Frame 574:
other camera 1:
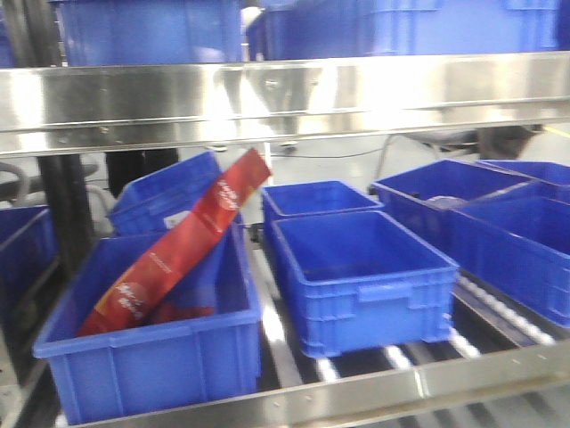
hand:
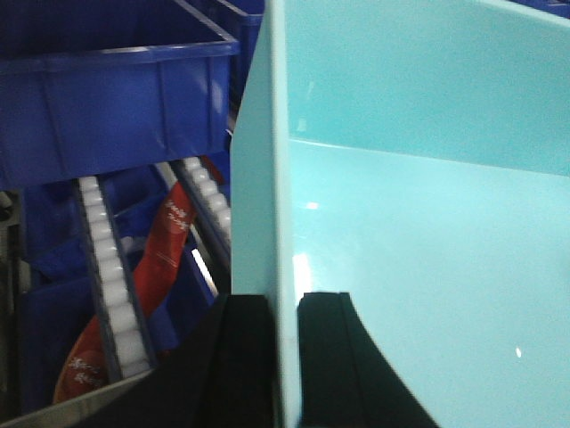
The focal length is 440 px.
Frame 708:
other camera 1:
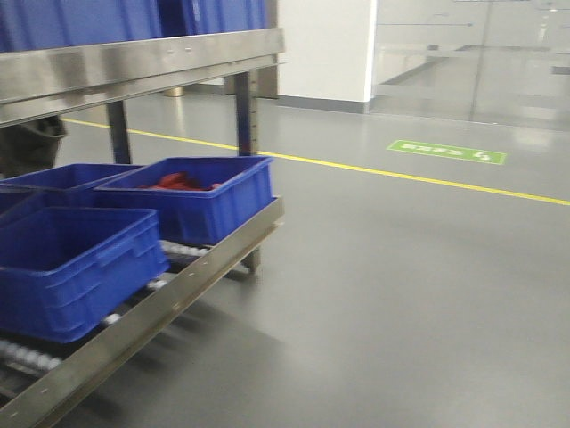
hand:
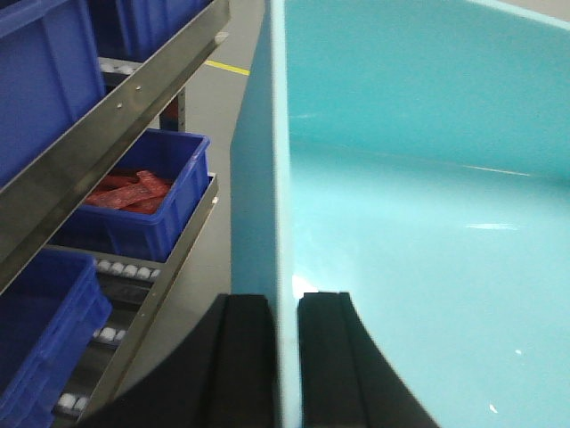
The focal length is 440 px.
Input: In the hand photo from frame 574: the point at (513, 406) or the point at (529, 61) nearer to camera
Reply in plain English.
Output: Closer: the point at (513, 406)
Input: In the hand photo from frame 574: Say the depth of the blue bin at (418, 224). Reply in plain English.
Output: I'd estimate 0.236 m.
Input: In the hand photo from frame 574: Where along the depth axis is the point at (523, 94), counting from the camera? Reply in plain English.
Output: About 0.252 m from the camera.
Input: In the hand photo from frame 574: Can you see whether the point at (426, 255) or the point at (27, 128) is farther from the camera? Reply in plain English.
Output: Looks like the point at (27, 128).
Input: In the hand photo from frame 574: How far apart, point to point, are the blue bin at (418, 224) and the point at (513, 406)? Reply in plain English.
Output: My estimate is 0.092 m.
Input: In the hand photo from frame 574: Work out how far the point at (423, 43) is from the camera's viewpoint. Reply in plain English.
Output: 0.238 m, roughly.
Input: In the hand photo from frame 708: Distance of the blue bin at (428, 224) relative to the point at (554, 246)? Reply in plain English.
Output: They're about 0.086 m apart.
